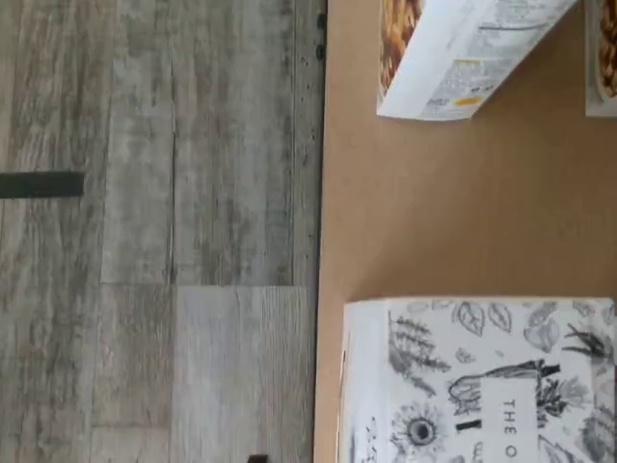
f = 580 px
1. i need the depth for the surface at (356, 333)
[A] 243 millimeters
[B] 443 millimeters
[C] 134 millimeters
[A] 243 millimeters
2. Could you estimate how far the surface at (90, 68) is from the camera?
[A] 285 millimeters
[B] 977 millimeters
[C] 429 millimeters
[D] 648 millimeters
[C] 429 millimeters
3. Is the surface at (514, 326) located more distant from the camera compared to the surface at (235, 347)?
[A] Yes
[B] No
[B] No
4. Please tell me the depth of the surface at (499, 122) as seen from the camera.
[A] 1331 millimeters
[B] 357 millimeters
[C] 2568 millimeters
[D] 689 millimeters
[B] 357 millimeters
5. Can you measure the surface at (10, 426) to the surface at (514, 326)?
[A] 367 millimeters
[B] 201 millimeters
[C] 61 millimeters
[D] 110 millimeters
[A] 367 millimeters
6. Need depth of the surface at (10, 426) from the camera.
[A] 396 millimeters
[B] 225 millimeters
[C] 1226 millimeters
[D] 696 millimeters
[A] 396 millimeters
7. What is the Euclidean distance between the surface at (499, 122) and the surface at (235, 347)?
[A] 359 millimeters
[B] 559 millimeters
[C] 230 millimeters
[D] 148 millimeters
[C] 230 millimeters
